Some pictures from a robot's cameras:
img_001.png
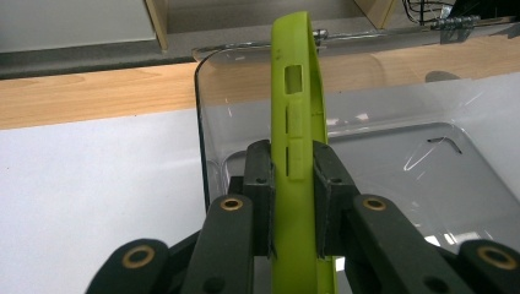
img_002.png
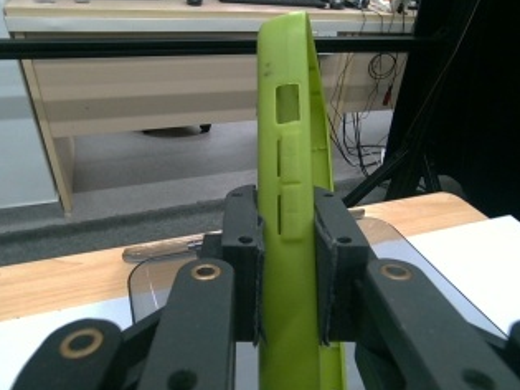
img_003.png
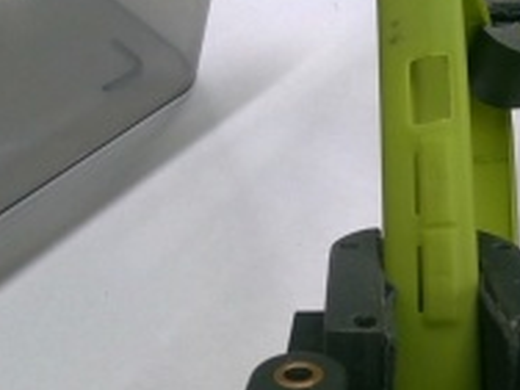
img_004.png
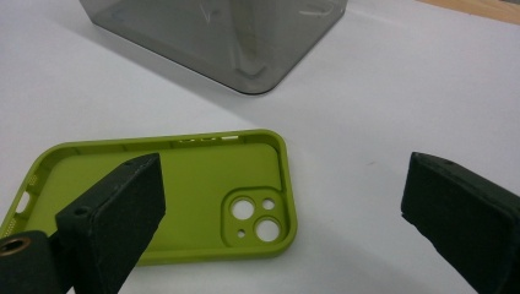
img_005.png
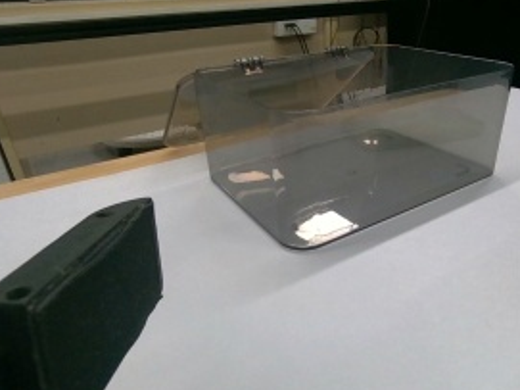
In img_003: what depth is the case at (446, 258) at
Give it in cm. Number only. 8.9
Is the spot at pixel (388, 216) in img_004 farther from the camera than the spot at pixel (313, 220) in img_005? No.
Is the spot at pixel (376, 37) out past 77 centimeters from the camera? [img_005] Yes.
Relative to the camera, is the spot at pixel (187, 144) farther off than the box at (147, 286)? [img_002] Yes.
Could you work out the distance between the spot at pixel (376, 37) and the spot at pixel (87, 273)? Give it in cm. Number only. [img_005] 191.1
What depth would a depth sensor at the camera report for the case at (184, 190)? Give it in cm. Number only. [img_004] 16.0
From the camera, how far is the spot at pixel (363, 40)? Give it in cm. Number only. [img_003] 29.9
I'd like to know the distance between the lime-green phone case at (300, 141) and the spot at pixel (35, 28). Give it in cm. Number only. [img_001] 151.1
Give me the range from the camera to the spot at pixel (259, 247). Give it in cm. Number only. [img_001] 8.0
